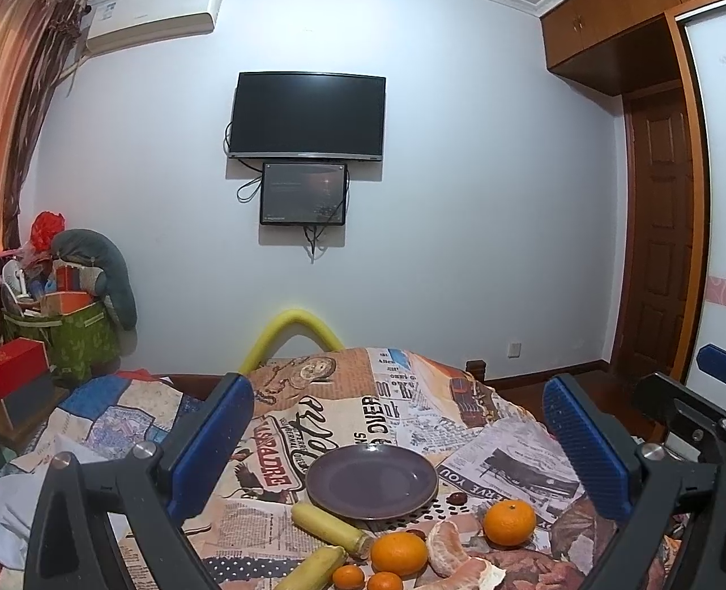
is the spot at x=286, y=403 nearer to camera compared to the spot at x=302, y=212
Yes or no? Yes.
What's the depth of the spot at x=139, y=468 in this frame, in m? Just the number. 0.06
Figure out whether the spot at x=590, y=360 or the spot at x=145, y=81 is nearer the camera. spot at x=145, y=81
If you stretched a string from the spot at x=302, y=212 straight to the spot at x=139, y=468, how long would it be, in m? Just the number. 1.56
